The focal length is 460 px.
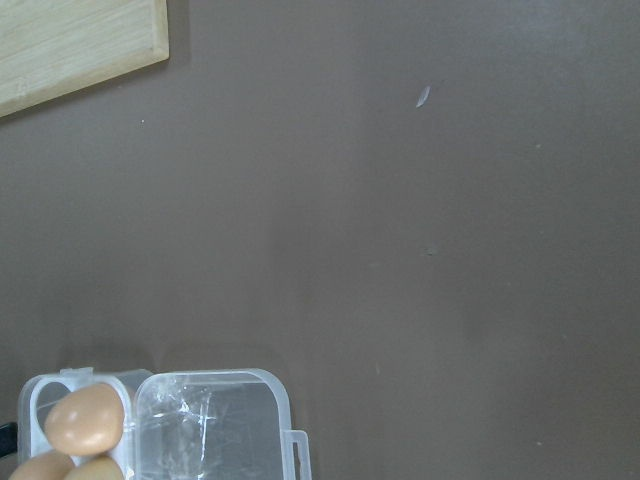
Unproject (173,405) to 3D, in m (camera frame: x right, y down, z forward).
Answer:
(-0.101, 0.115, 0.317)

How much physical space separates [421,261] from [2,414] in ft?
1.256

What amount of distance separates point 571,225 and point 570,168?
30 mm

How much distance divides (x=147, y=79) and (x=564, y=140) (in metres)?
0.297

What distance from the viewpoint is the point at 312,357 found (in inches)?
11.47

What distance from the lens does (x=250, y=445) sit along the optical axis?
300mm

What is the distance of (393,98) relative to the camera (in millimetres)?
283

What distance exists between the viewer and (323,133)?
0.299 meters

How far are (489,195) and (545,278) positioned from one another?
0.175 feet

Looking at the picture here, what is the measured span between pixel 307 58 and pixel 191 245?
153mm

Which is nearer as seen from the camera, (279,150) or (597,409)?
(597,409)

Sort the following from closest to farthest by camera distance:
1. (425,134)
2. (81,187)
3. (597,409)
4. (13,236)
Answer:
(597,409) < (425,134) < (81,187) < (13,236)

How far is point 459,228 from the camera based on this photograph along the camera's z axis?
26.3cm

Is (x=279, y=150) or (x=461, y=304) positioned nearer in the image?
(x=461, y=304)

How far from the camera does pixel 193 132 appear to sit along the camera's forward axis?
33.9 cm

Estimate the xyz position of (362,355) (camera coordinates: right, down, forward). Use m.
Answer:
(0.025, 0.071, 0.279)

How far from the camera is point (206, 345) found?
32.1 cm

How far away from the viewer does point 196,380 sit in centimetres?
31.8

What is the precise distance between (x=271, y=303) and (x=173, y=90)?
0.179 meters

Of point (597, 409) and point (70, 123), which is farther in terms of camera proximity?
point (70, 123)

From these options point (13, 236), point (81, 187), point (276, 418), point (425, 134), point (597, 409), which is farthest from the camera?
point (13, 236)

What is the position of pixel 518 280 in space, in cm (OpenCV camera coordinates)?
(10.6, 2.3, 24.9)

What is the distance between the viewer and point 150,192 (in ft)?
1.150
